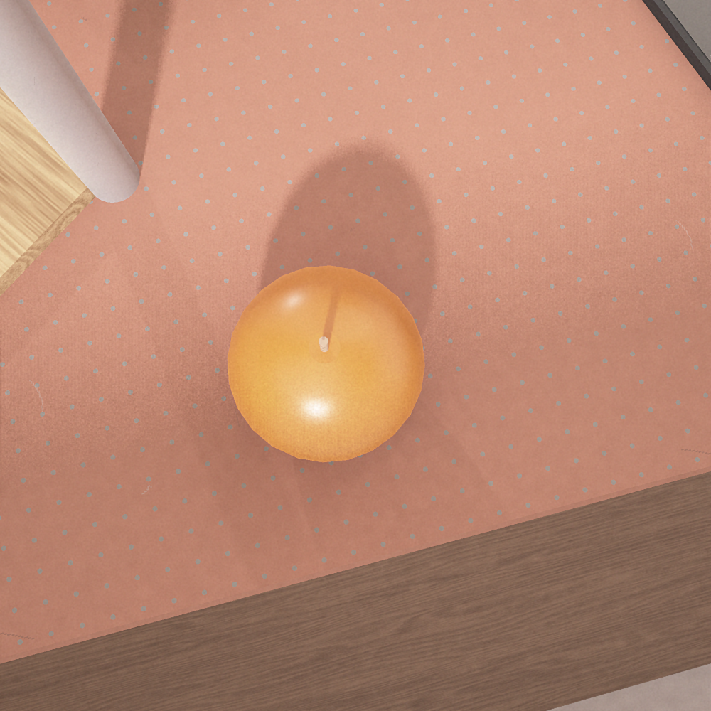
Can you measure the surface at (320,427) to the surface at (393,346)?
32 mm
Report the depth value at the surface at (8,0).
169 mm
I need to know: is the surface at (320,427) nearer the camera than the surface at (224,338) is?
yes
What's the distance to the surface at (56,217) from the camera position?
265 mm
Depth order question: does the surface at (393,346) come after the surface at (473,317) going away from the camera?
no
Compute the depth of the surface at (404,402) in camera coordinates.
220 mm
